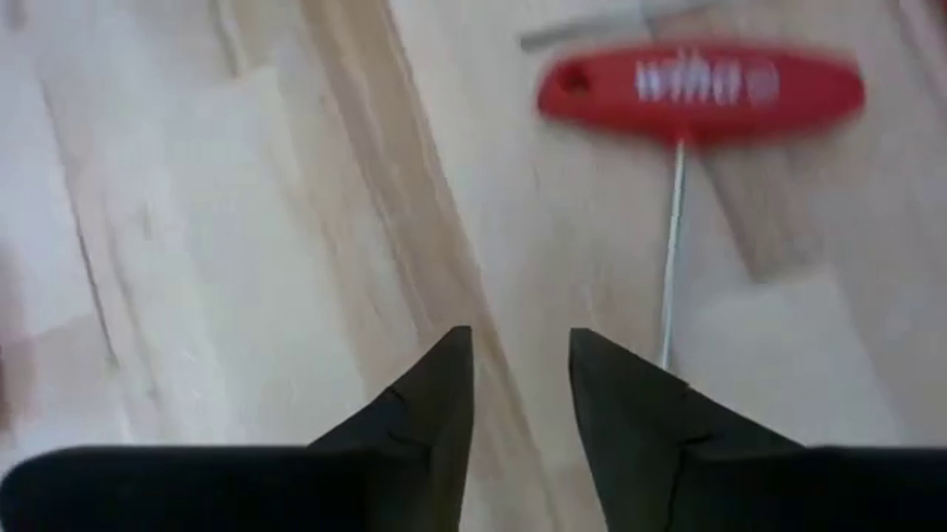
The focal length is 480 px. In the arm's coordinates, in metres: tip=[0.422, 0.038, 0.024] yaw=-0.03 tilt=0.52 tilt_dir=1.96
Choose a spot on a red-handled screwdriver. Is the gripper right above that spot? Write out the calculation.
Red-handled screwdriver: pixel (691, 93)
Where the gripper would land: (538, 343)
Gap right in the picture: about 0.040 m
Gap up in the picture: about 0.061 m
Picture right, in the arm's axes = (cos(yaw), sin(yaw)) = (cos(-0.03), sin(-0.03)) = (1.000, -0.030)
Picture up, in the arm's axes = (-sin(yaw), cos(yaw)) = (0.030, 1.000)
Move = gap right * picture right + gap up * picture up = 0.040 * (1.000, -0.030) + 0.061 * (0.030, 1.000) = (0.042, 0.060) m
Goal = tip + move = (0.422, 0.038) + (0.042, 0.060) = (0.464, 0.098) m
Distance to move = sqrt(0.042^2 + 0.060^2) = 0.073 m
Lined up (within 0.02 m)? 0.073 >= 0.02, so no
